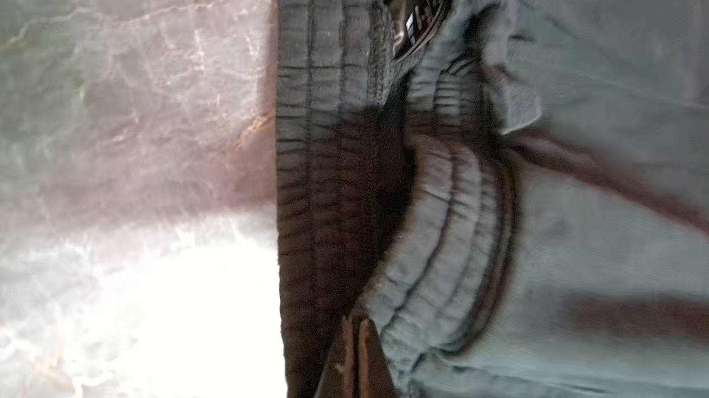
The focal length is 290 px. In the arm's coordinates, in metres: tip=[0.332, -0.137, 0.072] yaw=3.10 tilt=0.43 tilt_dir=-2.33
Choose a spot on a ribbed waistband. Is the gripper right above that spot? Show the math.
Ribbed waistband: pixel (325, 97)
Spot straight below the gripper: (317, 256)
Error right in the picture ≈ 0.003 m
Error up in the picture ≈ 0.077 m
Picture right, in the arm's axes = (cos(yaw), sin(yaw)) = (cos(3.10), sin(3.10)) = (-0.999, 0.042)
Picture up, in the arm's axes = (-sin(yaw), cos(yaw)) = (-0.042, -0.999)
Move = error right * picture right + error up * picture up = 0.003 * (-0.999, 0.042) + 0.077 * (-0.042, -0.999) = (-0.006, -0.077) m
Target = tip + move = (0.332, -0.137) + (-0.006, -0.077) = (0.326, -0.214) m
Length of the move = sqrt((-0.006)^2 + (-0.077)^2) = 0.077 m
Lined up (within 0.02 m)? 0.077 >= 0.02, so no
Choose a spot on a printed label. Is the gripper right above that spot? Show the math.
Printed label: pixel (419, 24)
Spot straight below the gripper: (317, 256)
Error right in the picture ≈ 0.046 m
Error up in the picture ≈ 0.108 m
Picture right, in the arm's axes = (cos(yaw), sin(yaw)) = (cos(3.10), sin(3.10)) = (-0.999, 0.042)
Picture up, in the arm's axes = (-sin(yaw), cos(yaw)) = (-0.042, -0.999)
Move = error right * picture right + error up * picture up = 0.046 * (-0.999, 0.042) + 0.108 * (-0.042, -0.999) = (-0.050, -0.106) m
Target = tip + move = (0.332, -0.137) + (-0.050, -0.106) = (0.282, -0.243) m
Length of the move = sqrt((-0.050)^2 + (-0.106)^2) = 0.117 m
Lined up (within 0.02 m)? 0.117 >= 0.02, so no
